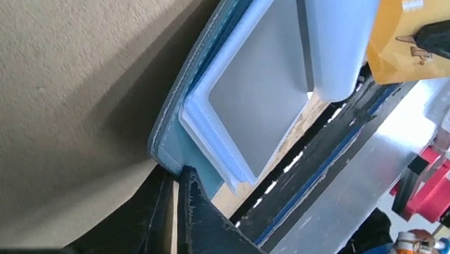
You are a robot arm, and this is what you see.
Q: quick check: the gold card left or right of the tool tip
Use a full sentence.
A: The gold card lies to the gripper's right.
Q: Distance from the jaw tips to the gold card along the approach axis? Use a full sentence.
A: Ignoring sideways offset, the gold card is ahead of the fingertips along the gripper's axis by 7.9 cm.
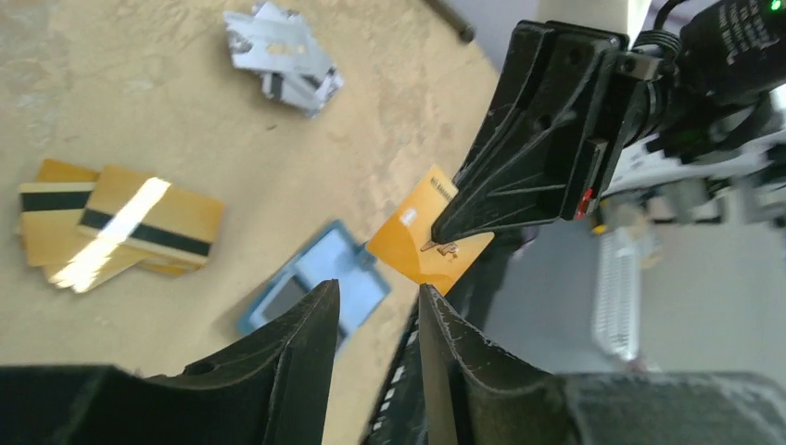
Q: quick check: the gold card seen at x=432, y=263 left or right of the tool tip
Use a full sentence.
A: The gold card seen at x=432, y=263 lies to the gripper's right.
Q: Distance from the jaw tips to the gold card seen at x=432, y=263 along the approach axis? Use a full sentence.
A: Ignoring sideways offset, the gold card seen at x=432, y=263 is ahead of the fingertips along the gripper's axis by 5.8 cm.
